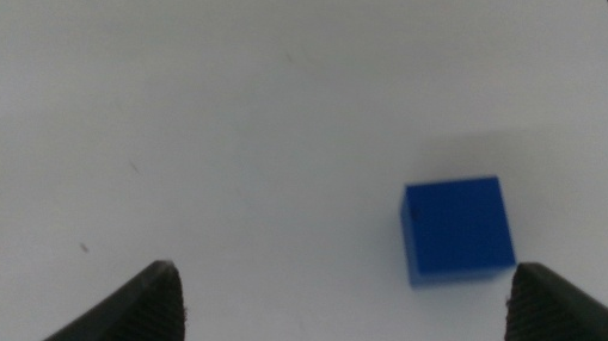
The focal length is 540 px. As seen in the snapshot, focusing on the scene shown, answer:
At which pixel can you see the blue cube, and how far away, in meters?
[456,230], 0.285 meters

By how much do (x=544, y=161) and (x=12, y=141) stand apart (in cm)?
36.2

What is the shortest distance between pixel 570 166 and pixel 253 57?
22.6 centimetres

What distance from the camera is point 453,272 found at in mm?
280

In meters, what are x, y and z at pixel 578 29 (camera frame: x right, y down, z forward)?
(0.193, -0.099, 0.374)

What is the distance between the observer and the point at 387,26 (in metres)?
0.39

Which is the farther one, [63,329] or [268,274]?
[268,274]

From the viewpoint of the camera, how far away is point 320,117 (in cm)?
37.1

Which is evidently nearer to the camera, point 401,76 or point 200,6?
point 401,76

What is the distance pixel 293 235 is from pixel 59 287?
0.15 metres

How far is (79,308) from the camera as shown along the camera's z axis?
0.35 metres

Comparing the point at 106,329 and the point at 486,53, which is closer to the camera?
the point at 106,329

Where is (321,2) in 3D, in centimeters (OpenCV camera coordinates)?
(1.3, -12.5, 40.0)

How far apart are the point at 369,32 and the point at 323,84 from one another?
2.09 inches

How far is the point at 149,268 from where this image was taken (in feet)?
0.36

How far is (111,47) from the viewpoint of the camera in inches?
15.95

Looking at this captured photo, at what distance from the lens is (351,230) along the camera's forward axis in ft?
1.13

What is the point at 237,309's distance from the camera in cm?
33.7
